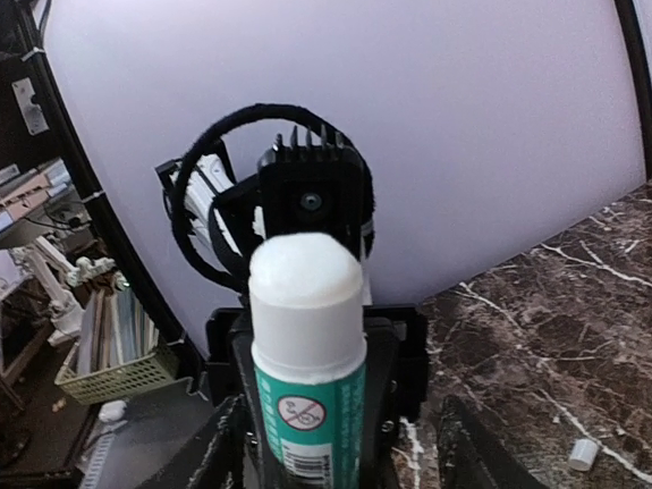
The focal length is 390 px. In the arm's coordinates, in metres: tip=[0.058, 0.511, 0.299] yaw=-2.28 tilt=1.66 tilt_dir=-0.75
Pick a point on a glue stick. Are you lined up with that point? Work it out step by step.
Glue stick: pixel (312, 398)
Going straight down, the gripper lands at: (367, 460)
Error right in the image ≈ 0.003 m
Error up in the image ≈ -0.019 m (as if seen from straight overhead; perspective puts the point's pixel above the landing spot)
Image right, in the arm's axes = (cos(yaw), sin(yaw)) = (cos(-2.28), sin(-2.28)) = (-0.651, -0.759)
Image up, in the arm's axes = (-sin(yaw), cos(yaw)) = (0.759, -0.651)
Move = error right × image right + error up × image up = 0.003 × (-0.651, -0.759) + (-0.019) × (0.759, -0.651) = (-0.016, 0.010) m
New position = tip + move = (0.058, 0.511) + (-0.016, 0.010) = (0.042, 0.521) m
Distance to move = √((-0.016)² + 0.010²) = 0.019 m
Lined up (within 0.02 m)? 0.019 < 0.02, so yes
